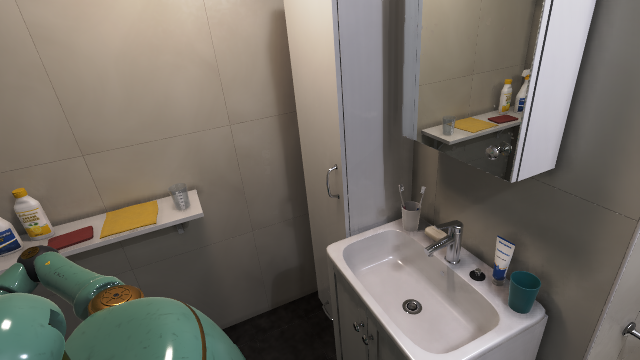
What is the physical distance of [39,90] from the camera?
125.4cm

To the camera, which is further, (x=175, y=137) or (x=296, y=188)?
(x=296, y=188)

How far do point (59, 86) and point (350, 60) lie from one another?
1.075 metres

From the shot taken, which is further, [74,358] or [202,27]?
[202,27]

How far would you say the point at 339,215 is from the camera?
1.399 metres

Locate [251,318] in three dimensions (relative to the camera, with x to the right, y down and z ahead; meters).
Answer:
(-0.417, 0.843, 2.096)

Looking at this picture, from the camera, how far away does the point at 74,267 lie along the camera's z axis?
827 mm

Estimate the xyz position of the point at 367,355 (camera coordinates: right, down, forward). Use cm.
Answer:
(16.7, 61.6, 120.9)

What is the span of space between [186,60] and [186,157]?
1.383 feet

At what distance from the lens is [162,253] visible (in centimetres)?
169.8

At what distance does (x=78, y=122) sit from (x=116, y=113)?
137mm

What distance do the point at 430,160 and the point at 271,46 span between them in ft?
2.806

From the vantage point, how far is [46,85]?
125.7 centimetres

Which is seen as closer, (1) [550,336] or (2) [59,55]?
(1) [550,336]

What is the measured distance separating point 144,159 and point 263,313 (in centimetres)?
118.1

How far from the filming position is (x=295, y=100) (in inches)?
59.79

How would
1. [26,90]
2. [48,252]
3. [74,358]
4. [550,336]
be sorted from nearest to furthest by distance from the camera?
[74,358]
[48,252]
[550,336]
[26,90]

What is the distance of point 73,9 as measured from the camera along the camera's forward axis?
3.961 ft

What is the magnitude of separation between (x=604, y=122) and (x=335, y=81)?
27.73 inches

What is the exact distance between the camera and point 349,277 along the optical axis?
3.795 feet

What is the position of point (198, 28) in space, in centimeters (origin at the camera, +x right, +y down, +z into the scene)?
(-49.1, -61.2, 139.1)

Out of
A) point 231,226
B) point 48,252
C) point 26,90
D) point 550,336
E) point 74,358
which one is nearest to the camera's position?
point 74,358

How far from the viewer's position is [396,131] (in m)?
1.293
